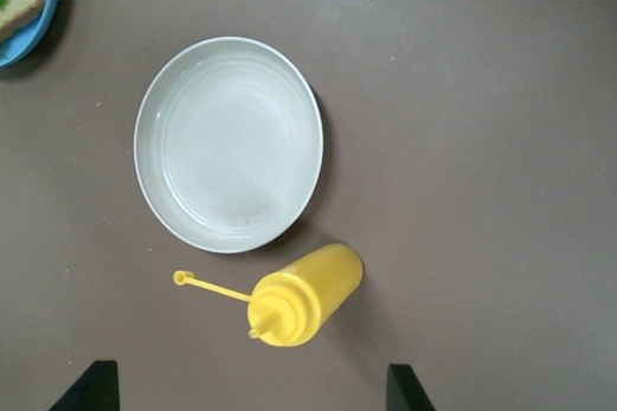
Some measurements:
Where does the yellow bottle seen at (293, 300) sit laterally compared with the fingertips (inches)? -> Right 0.6 in
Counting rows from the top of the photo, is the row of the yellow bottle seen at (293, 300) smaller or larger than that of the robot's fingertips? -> Smaller
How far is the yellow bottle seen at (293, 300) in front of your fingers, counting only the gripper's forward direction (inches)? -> 4.3 in
